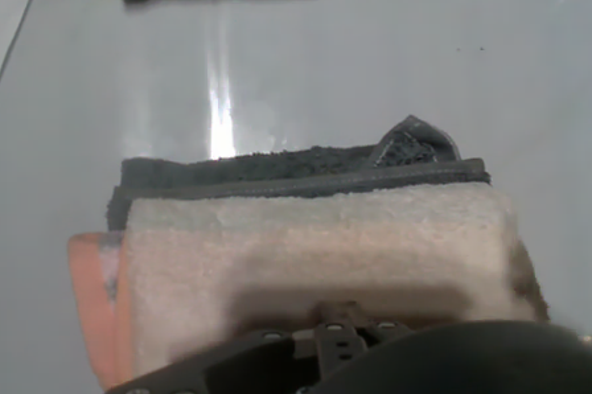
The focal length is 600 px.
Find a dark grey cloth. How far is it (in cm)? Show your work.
Location: (411, 159)
Edge pixels: (114, 192), (456, 149)
Span in the image = sqrt((456 - 114)**2 + (192 - 149)**2) = 345 px
Actual span ~ 16.4 cm
Depth = focal length * actual span / span in the image = 600 * 16.4 / 345 = 28.5 cm
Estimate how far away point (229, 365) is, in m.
0.118
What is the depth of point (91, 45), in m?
0.341
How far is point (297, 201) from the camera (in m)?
0.262
